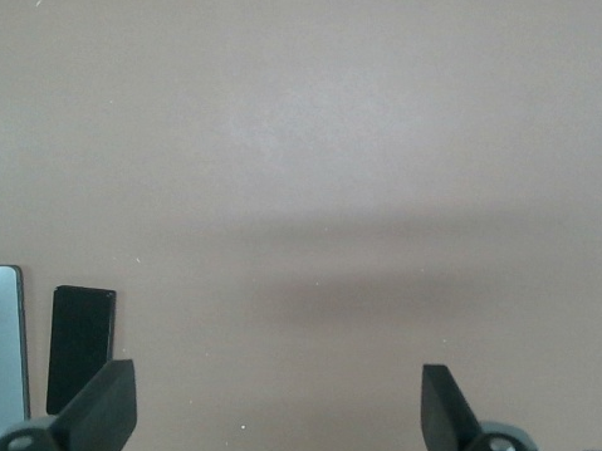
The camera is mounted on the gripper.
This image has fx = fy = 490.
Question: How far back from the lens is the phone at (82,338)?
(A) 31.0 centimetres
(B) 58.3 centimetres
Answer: (B) 58.3 centimetres

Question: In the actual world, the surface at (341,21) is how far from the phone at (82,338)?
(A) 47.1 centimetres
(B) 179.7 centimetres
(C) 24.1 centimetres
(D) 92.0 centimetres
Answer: (A) 47.1 centimetres

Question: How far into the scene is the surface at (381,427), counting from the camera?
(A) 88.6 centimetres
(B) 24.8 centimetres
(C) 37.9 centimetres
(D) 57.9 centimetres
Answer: (D) 57.9 centimetres

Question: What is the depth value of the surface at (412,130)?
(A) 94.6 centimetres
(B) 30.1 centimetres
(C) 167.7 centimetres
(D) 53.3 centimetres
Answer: (D) 53.3 centimetres

